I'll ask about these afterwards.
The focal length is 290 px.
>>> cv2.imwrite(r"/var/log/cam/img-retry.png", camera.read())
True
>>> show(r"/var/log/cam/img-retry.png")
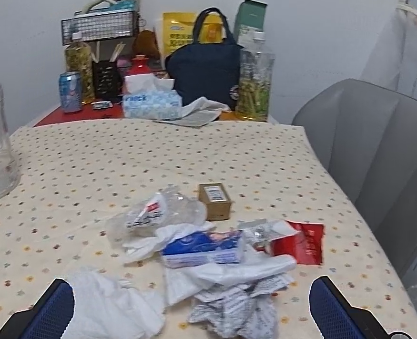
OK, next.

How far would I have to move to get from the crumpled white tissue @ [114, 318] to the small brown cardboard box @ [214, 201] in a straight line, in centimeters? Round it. 19
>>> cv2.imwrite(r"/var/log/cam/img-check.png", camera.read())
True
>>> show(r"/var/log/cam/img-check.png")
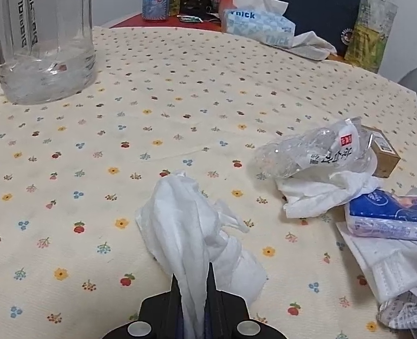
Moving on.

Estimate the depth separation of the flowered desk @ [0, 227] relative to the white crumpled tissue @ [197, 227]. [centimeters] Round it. 4
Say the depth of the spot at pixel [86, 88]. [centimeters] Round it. 30
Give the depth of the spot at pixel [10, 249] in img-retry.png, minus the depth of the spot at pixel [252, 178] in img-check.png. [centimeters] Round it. 5
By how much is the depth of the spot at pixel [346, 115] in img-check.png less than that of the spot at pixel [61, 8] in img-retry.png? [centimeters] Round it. 54
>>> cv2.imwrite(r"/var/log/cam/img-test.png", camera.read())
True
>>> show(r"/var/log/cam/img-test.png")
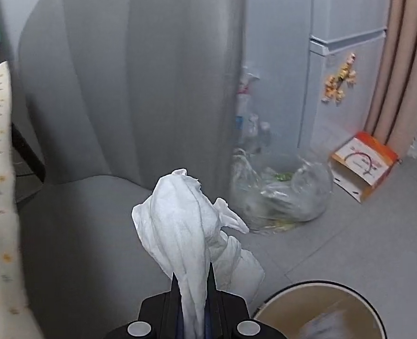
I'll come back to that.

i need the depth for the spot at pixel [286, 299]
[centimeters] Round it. 43
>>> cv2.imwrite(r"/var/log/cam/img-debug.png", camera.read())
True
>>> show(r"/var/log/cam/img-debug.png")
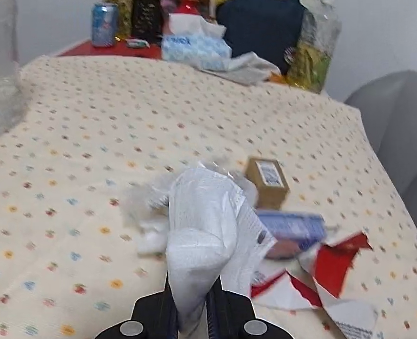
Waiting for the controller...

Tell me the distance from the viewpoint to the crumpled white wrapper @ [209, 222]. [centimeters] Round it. 11
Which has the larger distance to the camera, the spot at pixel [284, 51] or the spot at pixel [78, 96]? spot at pixel [284, 51]
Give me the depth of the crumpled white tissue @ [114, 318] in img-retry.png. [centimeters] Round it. 17
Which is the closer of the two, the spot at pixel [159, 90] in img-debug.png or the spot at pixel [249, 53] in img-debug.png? spot at pixel [159, 90] in img-debug.png
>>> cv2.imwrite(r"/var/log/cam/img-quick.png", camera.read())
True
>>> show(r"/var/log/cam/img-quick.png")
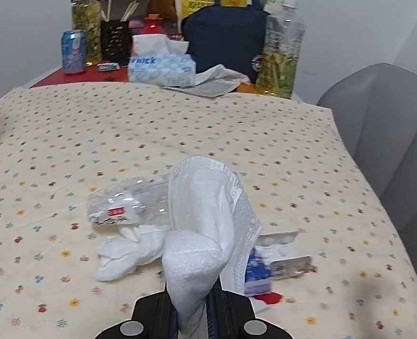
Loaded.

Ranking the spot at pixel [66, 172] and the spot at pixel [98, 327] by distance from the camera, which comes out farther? spot at pixel [66, 172]
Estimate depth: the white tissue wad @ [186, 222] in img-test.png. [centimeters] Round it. 11
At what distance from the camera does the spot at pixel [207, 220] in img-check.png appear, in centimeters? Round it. 12
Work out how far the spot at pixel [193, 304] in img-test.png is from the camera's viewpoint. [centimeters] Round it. 9
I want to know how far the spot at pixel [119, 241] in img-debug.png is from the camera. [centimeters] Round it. 21
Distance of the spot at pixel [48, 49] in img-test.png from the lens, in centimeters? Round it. 45
